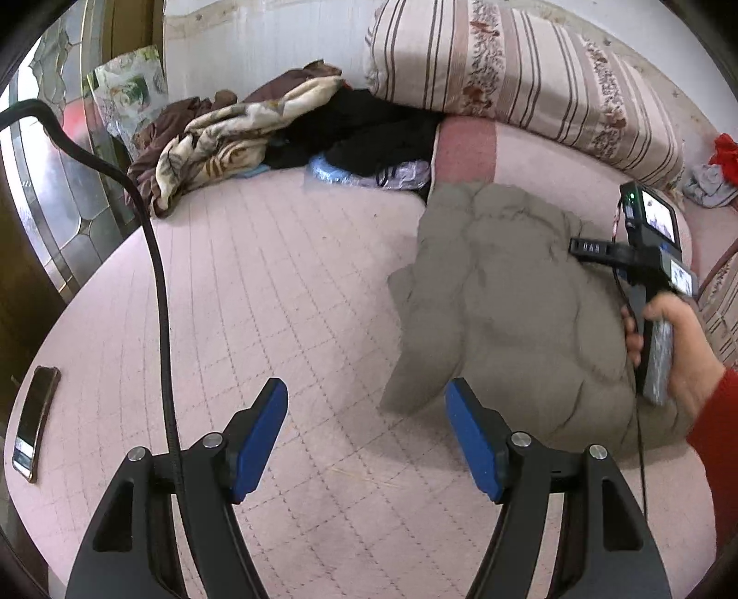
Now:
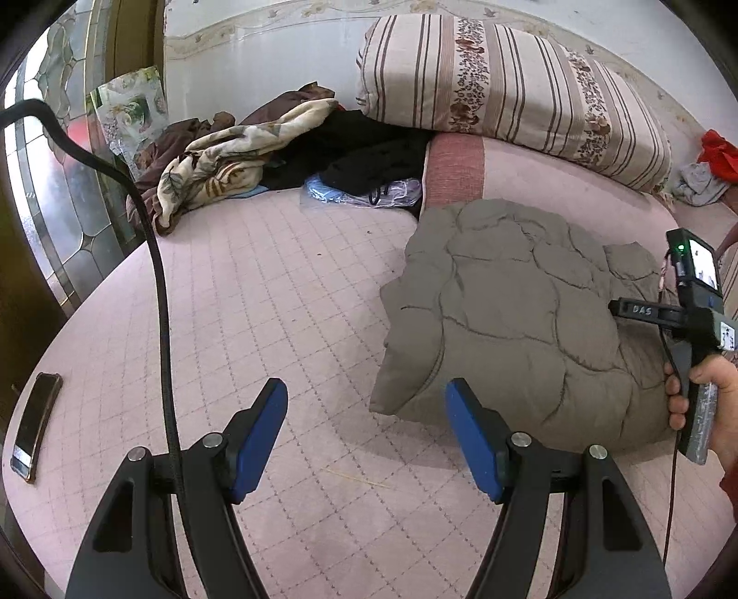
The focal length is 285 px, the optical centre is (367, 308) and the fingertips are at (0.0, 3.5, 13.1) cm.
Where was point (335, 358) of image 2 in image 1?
[340, 350]
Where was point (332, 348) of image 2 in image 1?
[338, 339]
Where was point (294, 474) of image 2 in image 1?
[299, 473]
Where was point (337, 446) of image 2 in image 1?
[343, 444]
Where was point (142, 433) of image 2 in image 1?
[142, 430]
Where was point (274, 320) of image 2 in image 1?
[276, 308]
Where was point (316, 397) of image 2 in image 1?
[321, 392]
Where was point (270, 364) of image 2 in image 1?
[273, 356]
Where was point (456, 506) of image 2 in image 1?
[461, 505]
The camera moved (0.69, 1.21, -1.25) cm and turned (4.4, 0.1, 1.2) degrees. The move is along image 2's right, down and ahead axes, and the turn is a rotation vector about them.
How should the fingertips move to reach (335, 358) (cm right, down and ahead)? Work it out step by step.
In image 1: (340, 350)
Lens distortion: small
Without the rotation = (340, 350) rotated by (-4.4, -0.1, -1.2) degrees = (340, 373)
Shift in y = 373 - 358 = 15 px
Pixels from centre = 373 - 308 = 65 px
Depth = (focal length * move down - pixels from centre * move ahead) / shift = (285 * 1.21 - 65 * (-1.25)) / 15 = (344.85 - (-81.25)) / 15 = 426.1 / 15 = 28.4 cm
Right of the camera = (x - centre x) * depth / focal length = (335 - 367) * 28.4 / 285 = -3.2 cm
Down from the camera = (y - centre y) * depth / focal length = (358 - 308) * 28.4 / 285 = 5.0 cm
From the fingertips = (right, down, depth) - fingertips = (-3.2, 5.0, 28.4) - (0.0, 3.5, 13.1) = (-3.2, 1.5, 15.3) cm
If I closed now, would that point be between the fingertips? no
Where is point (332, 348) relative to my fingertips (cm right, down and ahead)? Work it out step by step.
In image 1: (338, 339)
Lens distortion: small
Without the rotation = (338, 339) rotated by (-4.4, -0.1, -1.2) degrees = (338, 362)
Shift in y = 362 - 348 = 14 px
Pixels from centre = 362 - 308 = 54 px
Depth = (focal length * move down - pixels from centre * move ahead) / shift = (285 * 1.21 - 54 * (-1.25)) / 14 = (344.85 - (-67.5)) / 14 = 412.35 / 14 = 29.5 cm
Right of the camera = (x - centre x) * depth / focal length = (332 - 367) * 29.5 / 285 = -3.6 cm
Down from the camera = (y - centre y) * depth / focal length = (348 - 308) * 29.5 / 285 = 4.1 cm
From the fingertips = (right, down, depth) - fingertips = (-3.6, 4.1, 29.5) - (0.0, 3.5, 13.1) = (-3.6, 0.6, 16.4) cm
If I closed now, would that point be between the fingertips? no
